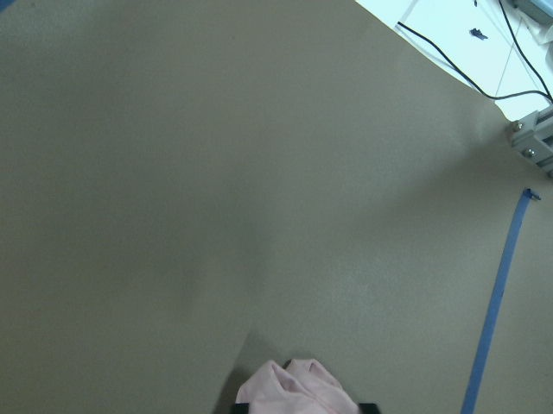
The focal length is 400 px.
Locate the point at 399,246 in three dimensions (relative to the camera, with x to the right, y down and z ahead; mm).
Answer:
(90, 27, 295)

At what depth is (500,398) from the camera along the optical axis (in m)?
0.285

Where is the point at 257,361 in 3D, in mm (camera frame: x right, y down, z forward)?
(-12, 89, 235)

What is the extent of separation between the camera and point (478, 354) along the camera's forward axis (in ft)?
0.951

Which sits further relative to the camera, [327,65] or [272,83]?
[327,65]

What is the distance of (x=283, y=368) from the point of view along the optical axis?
0.238 meters

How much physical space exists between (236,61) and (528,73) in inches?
20.10

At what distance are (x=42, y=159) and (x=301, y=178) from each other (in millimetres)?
161

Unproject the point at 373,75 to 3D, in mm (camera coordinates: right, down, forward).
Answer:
(82, -113, 339)

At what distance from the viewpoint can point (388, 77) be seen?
1.129ft

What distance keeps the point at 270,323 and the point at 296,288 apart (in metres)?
0.029

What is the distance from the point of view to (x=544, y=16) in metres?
0.625

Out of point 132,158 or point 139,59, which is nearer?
point 132,158

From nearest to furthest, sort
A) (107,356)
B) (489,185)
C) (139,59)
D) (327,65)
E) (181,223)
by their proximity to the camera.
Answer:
(107,356) < (181,223) < (139,59) < (327,65) < (489,185)

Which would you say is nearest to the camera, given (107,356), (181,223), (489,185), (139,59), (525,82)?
(107,356)

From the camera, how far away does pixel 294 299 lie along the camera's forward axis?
0.836 feet

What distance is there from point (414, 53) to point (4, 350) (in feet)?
1.229

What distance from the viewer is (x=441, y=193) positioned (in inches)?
12.78

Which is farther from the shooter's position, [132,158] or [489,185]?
[489,185]

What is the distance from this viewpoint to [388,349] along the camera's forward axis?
0.266 metres

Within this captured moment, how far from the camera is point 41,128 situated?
0.766ft

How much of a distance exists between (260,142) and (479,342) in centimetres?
21.5

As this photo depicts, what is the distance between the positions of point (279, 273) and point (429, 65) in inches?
9.72
